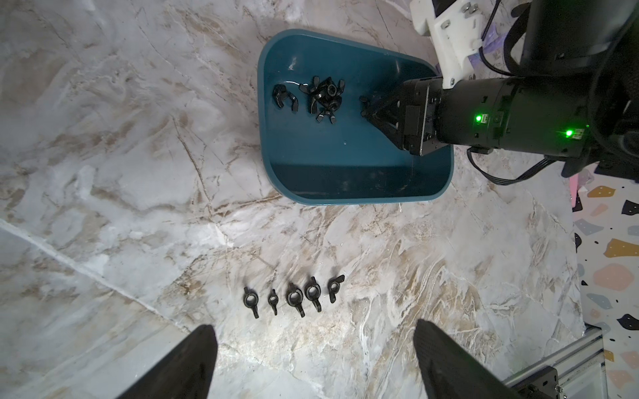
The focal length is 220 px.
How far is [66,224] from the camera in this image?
20.1 cm

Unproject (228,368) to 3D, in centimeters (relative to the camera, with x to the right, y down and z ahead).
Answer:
(-9.4, 16.3, 24.3)

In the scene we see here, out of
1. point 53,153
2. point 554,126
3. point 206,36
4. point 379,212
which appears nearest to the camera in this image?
point 554,126

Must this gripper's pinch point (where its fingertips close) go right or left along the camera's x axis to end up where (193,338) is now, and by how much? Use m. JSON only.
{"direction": "left", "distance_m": 0.045}

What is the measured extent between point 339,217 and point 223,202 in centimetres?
14.3

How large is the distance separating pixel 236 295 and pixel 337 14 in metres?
0.37

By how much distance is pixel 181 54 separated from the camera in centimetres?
24.0

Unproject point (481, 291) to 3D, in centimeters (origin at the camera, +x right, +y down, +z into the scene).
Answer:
(28.7, 13.5, 38.7)

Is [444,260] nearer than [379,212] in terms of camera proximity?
No

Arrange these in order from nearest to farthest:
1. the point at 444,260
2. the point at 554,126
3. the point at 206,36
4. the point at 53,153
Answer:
1. the point at 554,126
2. the point at 53,153
3. the point at 206,36
4. the point at 444,260

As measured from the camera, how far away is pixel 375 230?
31.6cm

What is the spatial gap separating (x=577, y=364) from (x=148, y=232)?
2.693 ft

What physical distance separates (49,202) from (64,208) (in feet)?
0.04

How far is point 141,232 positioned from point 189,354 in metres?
0.20

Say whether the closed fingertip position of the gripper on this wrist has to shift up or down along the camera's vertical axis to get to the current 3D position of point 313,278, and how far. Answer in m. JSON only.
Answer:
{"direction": "down", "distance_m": 0.029}

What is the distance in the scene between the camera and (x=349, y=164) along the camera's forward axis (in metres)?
0.30

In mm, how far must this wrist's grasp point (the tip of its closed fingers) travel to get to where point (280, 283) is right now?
179

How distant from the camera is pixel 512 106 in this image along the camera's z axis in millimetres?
174

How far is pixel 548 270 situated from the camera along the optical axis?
0.46 meters

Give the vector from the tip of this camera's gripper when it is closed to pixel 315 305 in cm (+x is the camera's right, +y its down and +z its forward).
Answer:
(-0.1, 6.1, 17.6)

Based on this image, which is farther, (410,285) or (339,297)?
(410,285)

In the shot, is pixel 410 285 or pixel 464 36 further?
pixel 410 285

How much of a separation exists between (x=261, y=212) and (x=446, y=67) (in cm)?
23.4

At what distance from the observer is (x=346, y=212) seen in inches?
11.87

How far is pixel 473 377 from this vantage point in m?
0.06

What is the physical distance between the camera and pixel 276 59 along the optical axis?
23.1 cm

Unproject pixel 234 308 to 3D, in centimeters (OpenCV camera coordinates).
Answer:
(-8.9, 10.4, 24.7)
